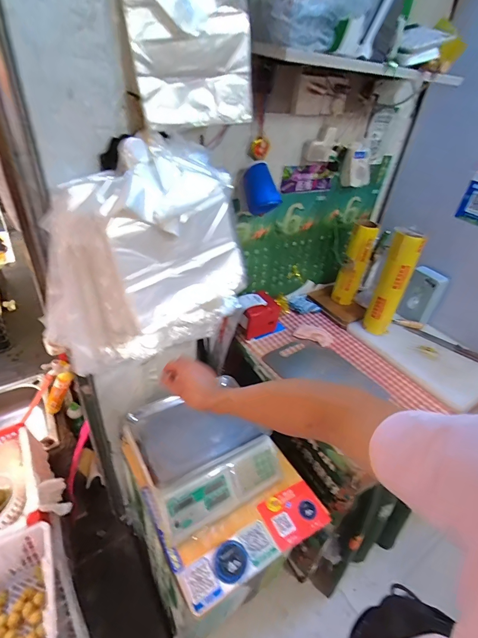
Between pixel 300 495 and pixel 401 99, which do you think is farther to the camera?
pixel 401 99

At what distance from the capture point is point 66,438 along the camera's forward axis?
1343mm

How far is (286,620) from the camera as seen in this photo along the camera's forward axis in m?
1.23

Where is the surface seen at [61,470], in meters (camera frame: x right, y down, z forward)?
(-0.683, 0.580, 1.294)

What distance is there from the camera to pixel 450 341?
1.24 metres

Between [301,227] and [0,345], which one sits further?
[0,345]

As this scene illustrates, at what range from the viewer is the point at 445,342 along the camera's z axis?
1.24 m

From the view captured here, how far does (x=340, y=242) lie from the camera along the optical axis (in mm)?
1321

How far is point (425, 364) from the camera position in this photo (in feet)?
3.75

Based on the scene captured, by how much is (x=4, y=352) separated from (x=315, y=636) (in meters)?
2.09

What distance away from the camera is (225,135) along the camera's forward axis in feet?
2.79

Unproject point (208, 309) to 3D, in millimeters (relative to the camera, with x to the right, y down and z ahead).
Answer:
(-75, -24, 822)

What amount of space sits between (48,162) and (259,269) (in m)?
0.73

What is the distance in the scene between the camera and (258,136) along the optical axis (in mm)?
875

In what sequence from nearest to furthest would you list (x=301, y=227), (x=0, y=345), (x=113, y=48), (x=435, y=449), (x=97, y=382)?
(x=435, y=449) < (x=113, y=48) < (x=97, y=382) < (x=301, y=227) < (x=0, y=345)

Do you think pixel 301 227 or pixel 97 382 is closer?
pixel 97 382

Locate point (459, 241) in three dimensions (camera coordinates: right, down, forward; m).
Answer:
(0.732, -0.257, 1.119)

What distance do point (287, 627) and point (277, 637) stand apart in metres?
0.05

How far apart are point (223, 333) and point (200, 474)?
1.610 ft

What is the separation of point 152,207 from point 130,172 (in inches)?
3.05

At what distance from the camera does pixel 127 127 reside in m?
0.59

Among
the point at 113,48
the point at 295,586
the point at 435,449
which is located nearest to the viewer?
the point at 435,449

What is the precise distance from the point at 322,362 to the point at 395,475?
81.1 centimetres
